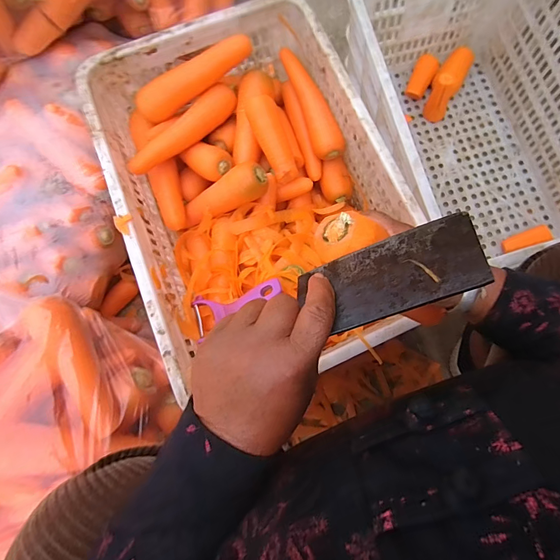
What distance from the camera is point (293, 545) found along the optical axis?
192 mm

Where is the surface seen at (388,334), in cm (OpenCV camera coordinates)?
(12.7, 5.9, 40.9)

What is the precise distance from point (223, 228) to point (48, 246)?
25.8 centimetres

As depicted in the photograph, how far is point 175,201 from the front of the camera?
0.56m

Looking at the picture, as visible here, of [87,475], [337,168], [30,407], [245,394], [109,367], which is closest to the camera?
[245,394]

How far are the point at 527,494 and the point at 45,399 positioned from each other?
481mm

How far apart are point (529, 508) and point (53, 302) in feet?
1.67

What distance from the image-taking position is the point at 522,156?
0.65 m

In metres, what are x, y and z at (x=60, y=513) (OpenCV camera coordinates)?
(-0.169, 0.180, 0.332)

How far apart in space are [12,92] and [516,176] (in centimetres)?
88.7

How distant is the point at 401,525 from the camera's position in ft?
0.60

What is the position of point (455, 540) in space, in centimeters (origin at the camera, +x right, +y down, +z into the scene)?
(8.5, 12.1, 17.5)

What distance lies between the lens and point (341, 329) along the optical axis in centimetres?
22.4

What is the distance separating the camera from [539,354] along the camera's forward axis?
254 millimetres

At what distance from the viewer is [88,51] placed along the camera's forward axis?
1.917ft

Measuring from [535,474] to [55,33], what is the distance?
758mm

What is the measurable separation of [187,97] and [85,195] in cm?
22.4

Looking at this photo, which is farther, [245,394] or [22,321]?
[22,321]

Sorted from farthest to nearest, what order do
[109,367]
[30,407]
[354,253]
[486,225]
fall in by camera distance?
[486,225] → [109,367] → [30,407] → [354,253]

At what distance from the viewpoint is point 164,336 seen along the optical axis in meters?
0.44

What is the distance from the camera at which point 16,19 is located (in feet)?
1.68

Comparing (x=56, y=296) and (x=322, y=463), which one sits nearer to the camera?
(x=322, y=463)

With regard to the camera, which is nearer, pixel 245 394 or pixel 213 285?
pixel 245 394
